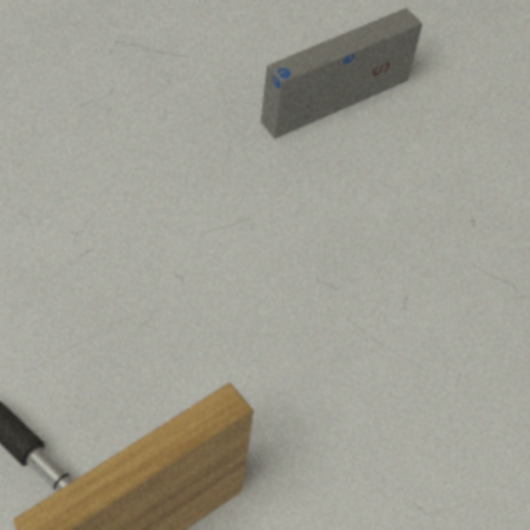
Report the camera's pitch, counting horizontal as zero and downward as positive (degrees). 54
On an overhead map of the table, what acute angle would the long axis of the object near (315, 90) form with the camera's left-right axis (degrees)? 33
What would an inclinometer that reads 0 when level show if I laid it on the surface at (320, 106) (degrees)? 90
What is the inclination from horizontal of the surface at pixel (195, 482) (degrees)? 90
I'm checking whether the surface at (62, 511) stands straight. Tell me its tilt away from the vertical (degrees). 90
